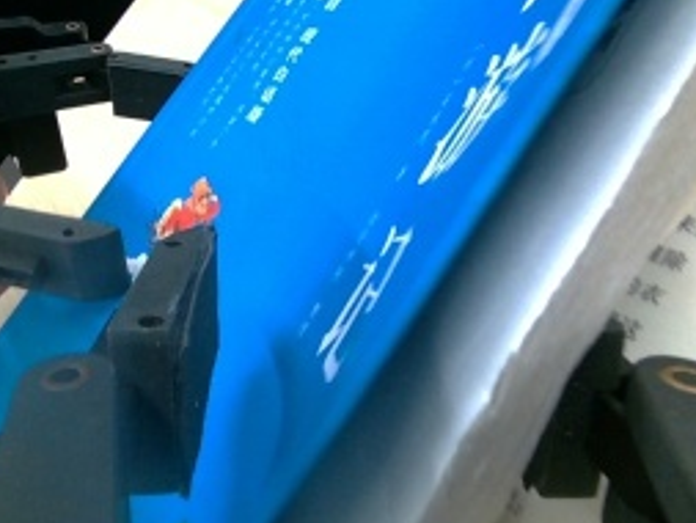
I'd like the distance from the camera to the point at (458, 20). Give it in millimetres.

129 millimeters

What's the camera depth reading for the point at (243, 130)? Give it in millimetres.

156 millimeters

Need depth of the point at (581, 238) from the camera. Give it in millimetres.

77 millimeters

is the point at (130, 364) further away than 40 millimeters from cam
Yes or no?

yes

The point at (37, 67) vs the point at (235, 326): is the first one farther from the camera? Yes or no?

yes

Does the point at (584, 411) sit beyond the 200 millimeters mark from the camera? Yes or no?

no

